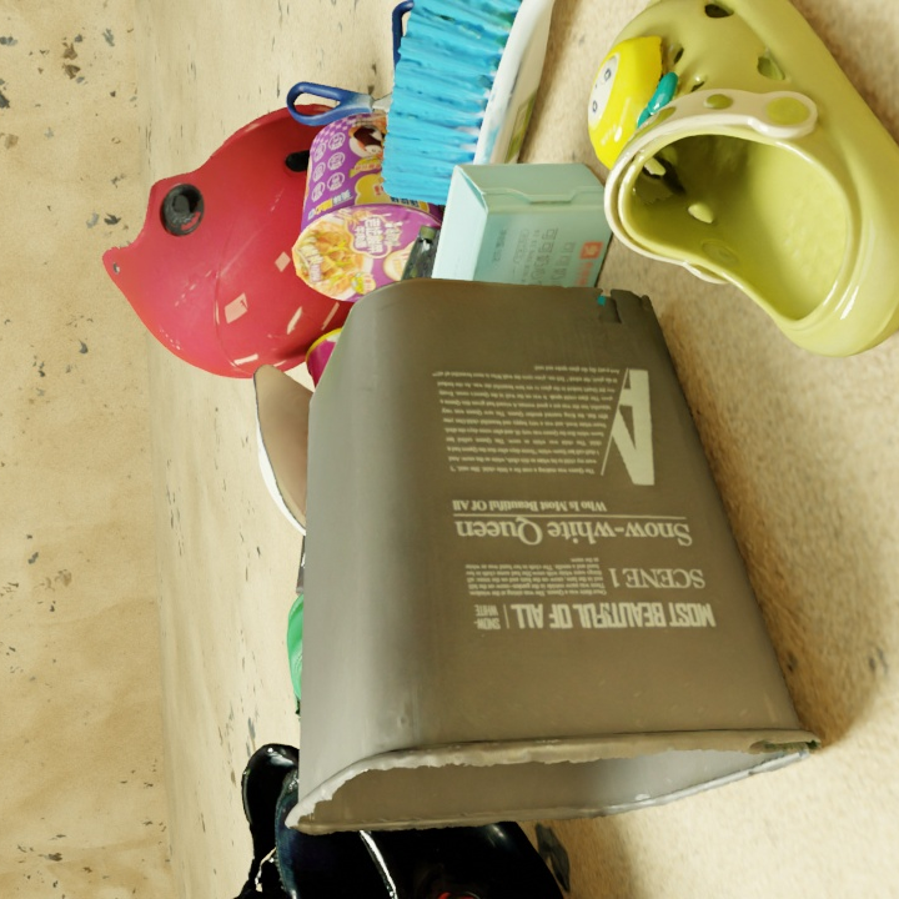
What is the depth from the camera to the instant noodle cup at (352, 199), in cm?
81.2
